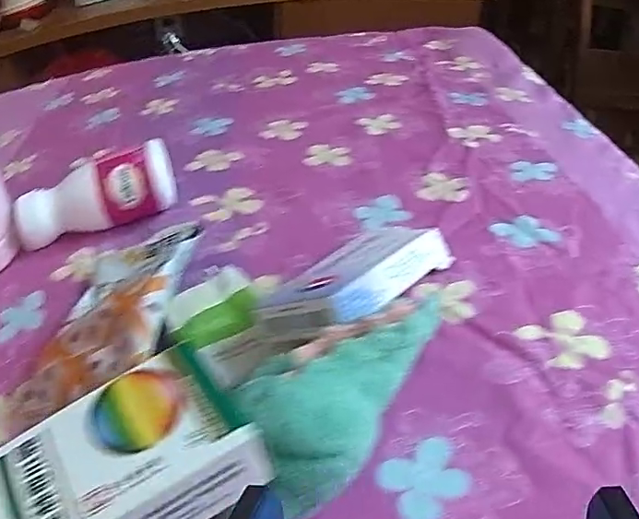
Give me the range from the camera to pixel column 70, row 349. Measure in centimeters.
Depth: 25.5 cm.

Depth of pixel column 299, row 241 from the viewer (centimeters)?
It's roughly 35.8 cm from the lens.

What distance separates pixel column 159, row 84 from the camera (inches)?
Looks like 24.4 in.

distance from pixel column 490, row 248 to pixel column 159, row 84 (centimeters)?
Best guess: 44.9 cm.

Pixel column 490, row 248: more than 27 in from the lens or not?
No

